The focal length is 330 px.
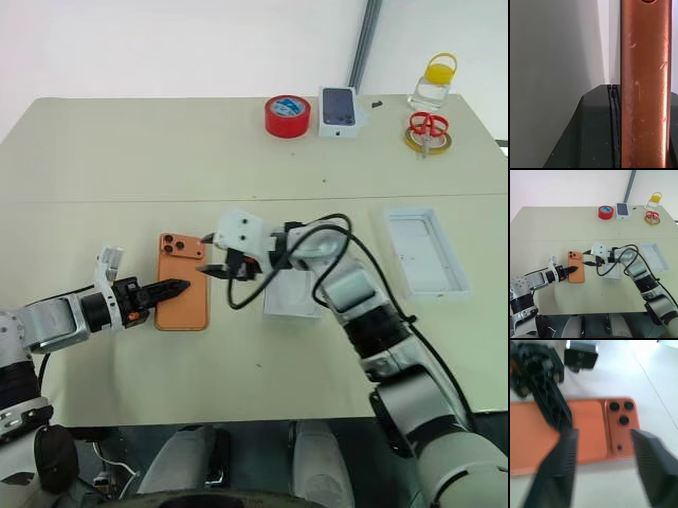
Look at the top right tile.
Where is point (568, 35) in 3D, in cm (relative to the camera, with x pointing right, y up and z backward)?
(-0.9, 1.8, -12.1)

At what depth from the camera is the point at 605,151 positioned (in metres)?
0.066

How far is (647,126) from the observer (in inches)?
2.40

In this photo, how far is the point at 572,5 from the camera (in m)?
0.126

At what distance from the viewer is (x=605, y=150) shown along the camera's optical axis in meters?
0.066

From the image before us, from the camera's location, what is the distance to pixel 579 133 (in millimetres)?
71

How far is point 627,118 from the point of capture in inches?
2.40

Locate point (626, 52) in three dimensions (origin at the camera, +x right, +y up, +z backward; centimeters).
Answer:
(0.6, 0.6, -6.0)

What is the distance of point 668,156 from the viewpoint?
63 millimetres

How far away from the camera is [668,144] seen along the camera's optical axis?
2.49 inches

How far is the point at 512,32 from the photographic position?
9.7 cm

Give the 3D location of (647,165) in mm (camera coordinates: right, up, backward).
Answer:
(10, -15, -62)
